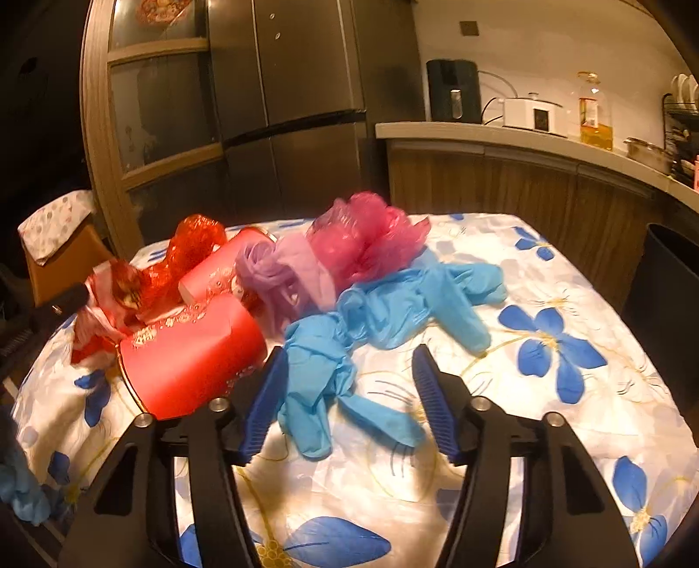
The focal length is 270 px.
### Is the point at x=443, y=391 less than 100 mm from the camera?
yes

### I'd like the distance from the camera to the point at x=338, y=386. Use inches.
around 5.2 in

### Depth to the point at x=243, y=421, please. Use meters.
around 0.069 m

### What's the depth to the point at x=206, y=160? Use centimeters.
around 102.2 cm

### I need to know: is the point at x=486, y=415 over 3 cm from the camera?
yes

